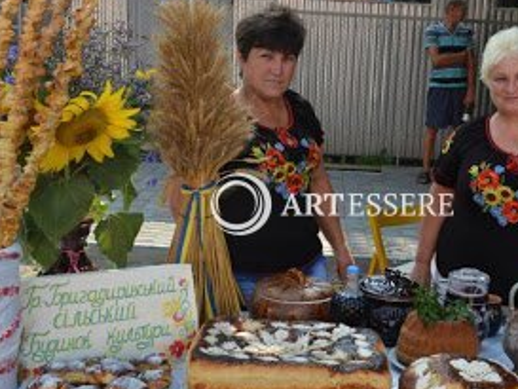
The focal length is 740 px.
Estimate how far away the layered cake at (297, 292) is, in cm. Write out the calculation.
Opposite edges: (253, 292), (332, 297)
Real size ≈ 18.9 cm
Size in the image = √((332 - 253)² + (297 - 292)²) = 79 px
Distance from the camera = focal length × real size / size in the image = 740 × 18.9 / 79 = 177.0 cm
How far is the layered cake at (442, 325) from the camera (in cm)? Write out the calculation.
Opposite edges: (396, 339), (479, 339)
Real size ≈ 18.0 cm
Size in the image = 479 - 396 = 83 px
Distance from the camera = focal length × real size / size in the image = 740 × 18.0 / 83 = 160.5 cm
